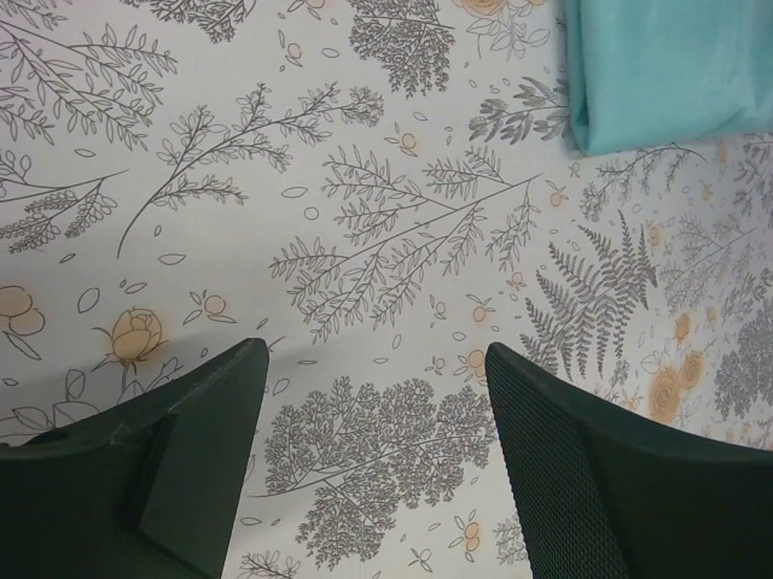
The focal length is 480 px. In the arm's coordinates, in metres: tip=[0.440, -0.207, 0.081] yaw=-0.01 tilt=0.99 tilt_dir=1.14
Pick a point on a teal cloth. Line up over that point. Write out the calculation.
Teal cloth: pixel (664, 71)
Where the gripper would land: (297, 335)
Offset right in the image ~ 0.215 m
Offset up in the image ~ 0.149 m
Image right, in the arm's axes = (cos(yaw), sin(yaw)) = (cos(-0.01), sin(-0.01)) = (1.000, -0.010)
Image up, in the arm's axes = (-sin(yaw), cos(yaw)) = (0.010, 1.000)
Move = offset right * image right + offset up * image up = 0.215 * (1.000, -0.010) + 0.149 * (0.010, 1.000) = (0.216, 0.147) m
Target = tip + move = (0.440, -0.207) + (0.216, 0.147) = (0.656, -0.060) m
Length of the move = sqrt(0.216**2 + 0.147**2) = 0.261 m
Lined up to begin with (within 0.02 m)? 0.261 >= 0.02, so no
